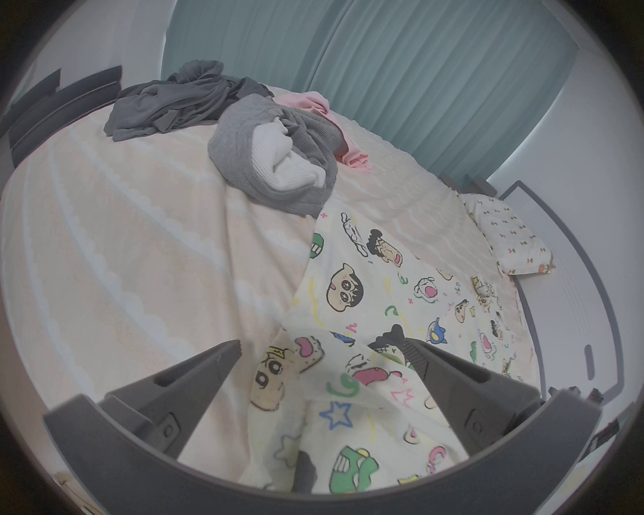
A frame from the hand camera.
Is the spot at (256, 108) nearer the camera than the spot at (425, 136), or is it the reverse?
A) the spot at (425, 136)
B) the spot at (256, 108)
B)
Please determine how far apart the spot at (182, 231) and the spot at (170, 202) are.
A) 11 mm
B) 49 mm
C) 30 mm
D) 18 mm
B)
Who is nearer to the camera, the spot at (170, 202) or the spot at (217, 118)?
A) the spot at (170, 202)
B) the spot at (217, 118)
A)
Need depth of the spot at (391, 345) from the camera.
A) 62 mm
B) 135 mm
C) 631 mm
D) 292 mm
B)
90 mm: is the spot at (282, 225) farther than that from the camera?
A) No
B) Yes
B)
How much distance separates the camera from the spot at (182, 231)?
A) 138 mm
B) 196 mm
A)
